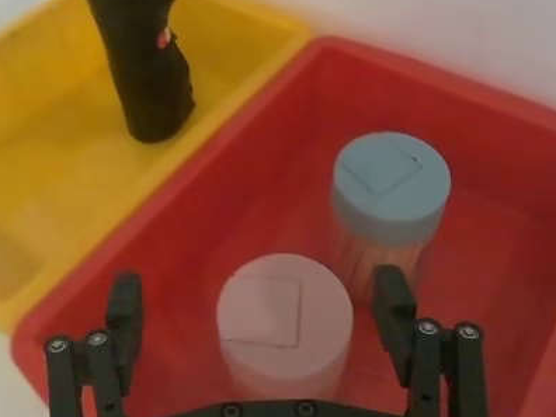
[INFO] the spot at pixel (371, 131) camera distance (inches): 13
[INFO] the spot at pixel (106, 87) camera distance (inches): 16
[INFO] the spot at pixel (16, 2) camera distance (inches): 19
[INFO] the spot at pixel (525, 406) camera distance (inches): 8
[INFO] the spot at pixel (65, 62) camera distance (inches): 15
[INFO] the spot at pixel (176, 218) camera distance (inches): 10
